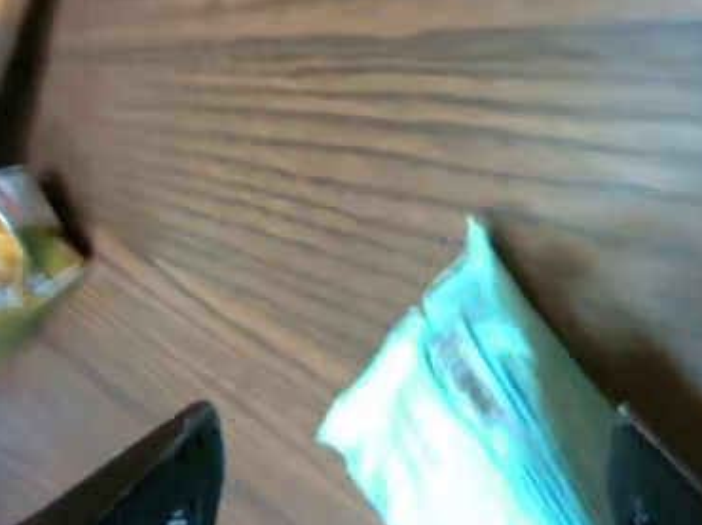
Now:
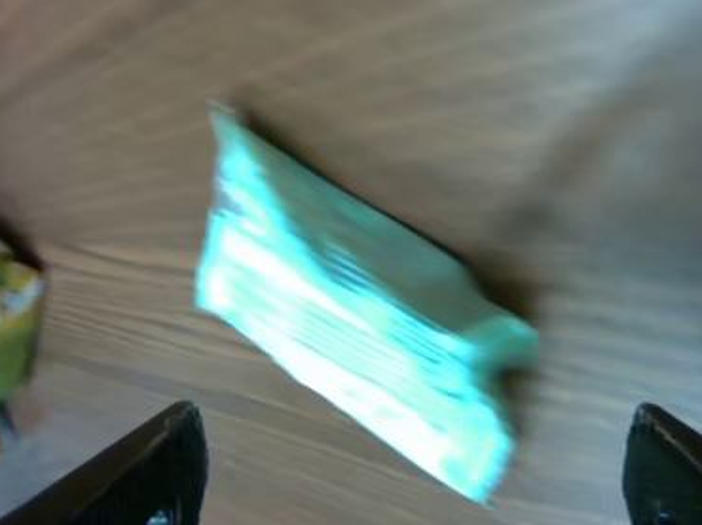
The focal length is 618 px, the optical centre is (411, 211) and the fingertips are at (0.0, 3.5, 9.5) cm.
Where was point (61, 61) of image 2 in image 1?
[232, 49]
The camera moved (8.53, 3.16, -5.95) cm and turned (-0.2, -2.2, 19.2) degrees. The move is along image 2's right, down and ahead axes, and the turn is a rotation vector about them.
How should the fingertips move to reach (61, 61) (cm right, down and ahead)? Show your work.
Match in image 1: (232, 49)
Lens distortion: small
With the camera's turn undone = (232, 49) rotated by (0.2, 2.2, -19.2) degrees = (214, 112)
Disparity in x = 214 - 61 = 153 px
Pixels from centre = 214 - 411 = -197 px
Depth = (focal length * move right - pixels from centre * move ahead) / disparity = (618 * 8.53 - (-197) * (-5.95)) / 153 = (5271.54 - 1172.15) / 153 = 4099.39 / 153 = 26.8 cm
Right of the camera ≈ -15.4 cm
Down from the camera ≈ -6.6 cm
Offset = (right, down, depth) - fingertips = (-15.4, -6.6, 26.8) - (0.0, 3.5, 9.5) = (-15.4, -10.1, 17.3) cm
Between the fingers? no
